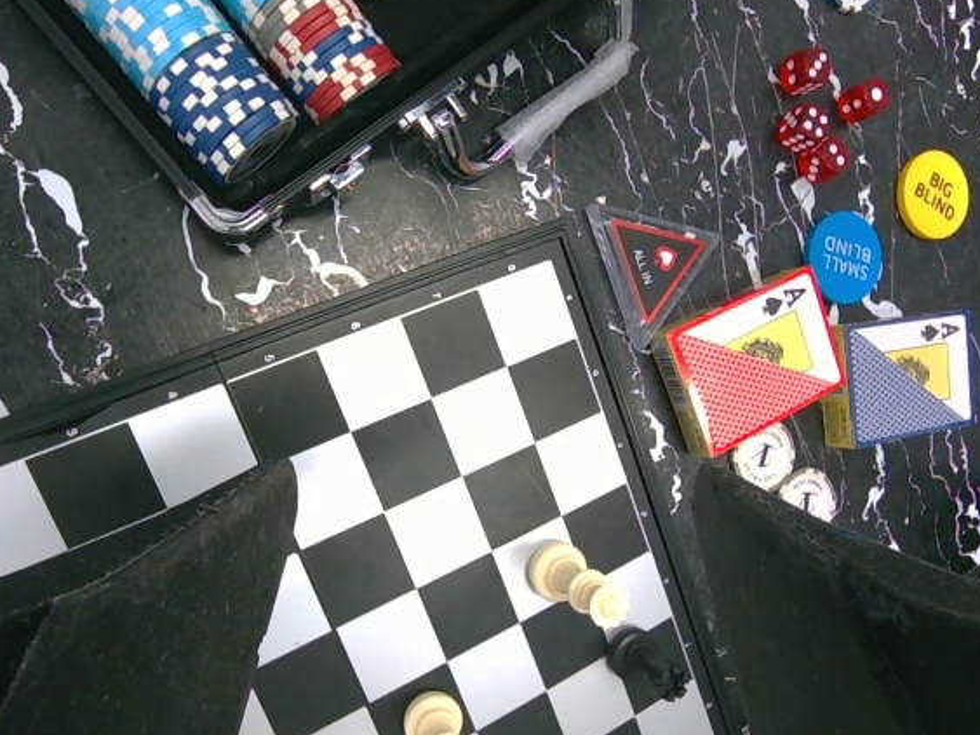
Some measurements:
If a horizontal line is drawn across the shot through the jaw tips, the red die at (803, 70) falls above it.
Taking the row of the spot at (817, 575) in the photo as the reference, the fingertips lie above it.
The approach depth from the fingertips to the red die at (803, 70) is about 27 cm.
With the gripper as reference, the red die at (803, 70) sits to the right.
